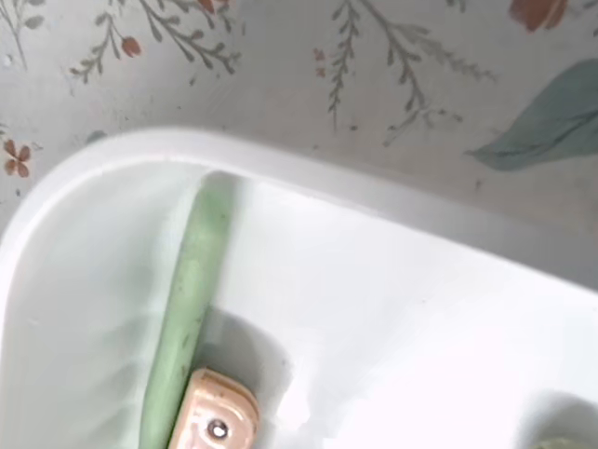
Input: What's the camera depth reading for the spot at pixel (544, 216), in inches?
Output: About 6.0 in.
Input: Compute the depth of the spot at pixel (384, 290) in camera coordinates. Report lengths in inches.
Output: About 6.5 in.
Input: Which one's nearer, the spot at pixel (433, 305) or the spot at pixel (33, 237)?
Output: The spot at pixel (33, 237).
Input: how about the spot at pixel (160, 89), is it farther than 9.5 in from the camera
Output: No.
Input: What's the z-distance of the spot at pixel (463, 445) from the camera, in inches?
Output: About 6.6 in.
